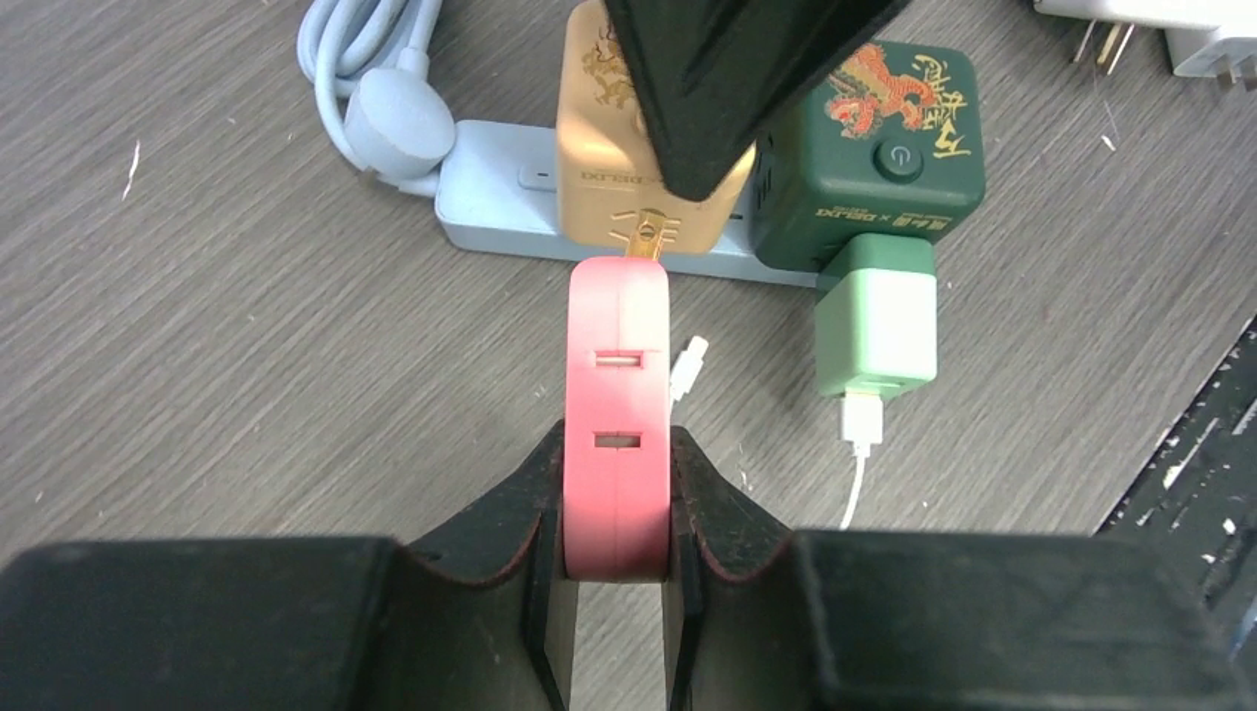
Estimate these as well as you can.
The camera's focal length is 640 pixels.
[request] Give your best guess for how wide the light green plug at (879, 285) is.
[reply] 3.8 centimetres
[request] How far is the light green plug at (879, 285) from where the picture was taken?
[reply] 19.2 centimetres
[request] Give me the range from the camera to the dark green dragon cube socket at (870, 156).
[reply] 18.2 centimetres
